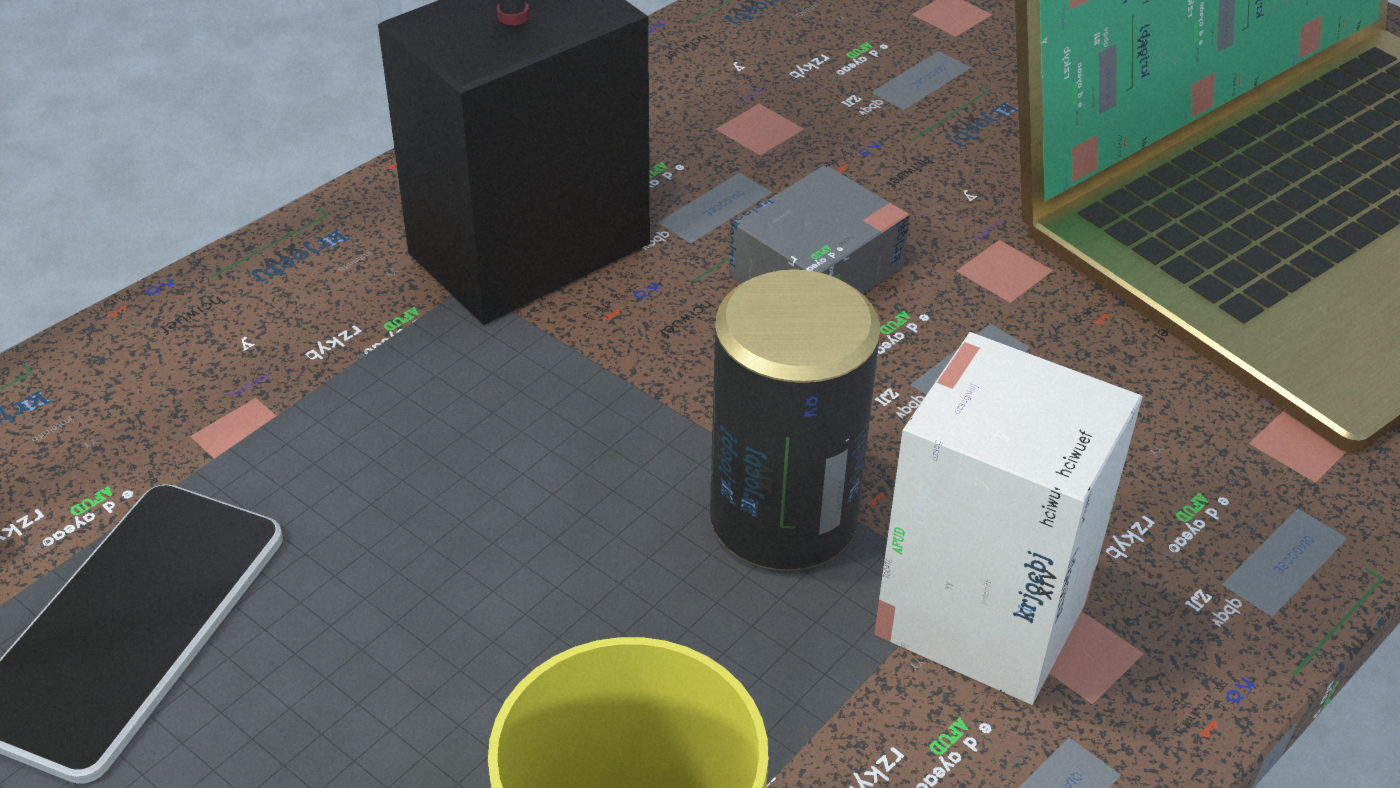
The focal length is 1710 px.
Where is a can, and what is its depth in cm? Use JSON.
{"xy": [791, 417], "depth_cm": 67.8}
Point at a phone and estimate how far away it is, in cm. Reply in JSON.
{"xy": [126, 629], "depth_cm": 71.0}
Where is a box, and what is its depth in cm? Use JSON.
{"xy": [1001, 513], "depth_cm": 63.8}
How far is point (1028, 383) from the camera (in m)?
0.655
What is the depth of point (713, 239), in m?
0.911
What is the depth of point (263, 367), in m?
0.836
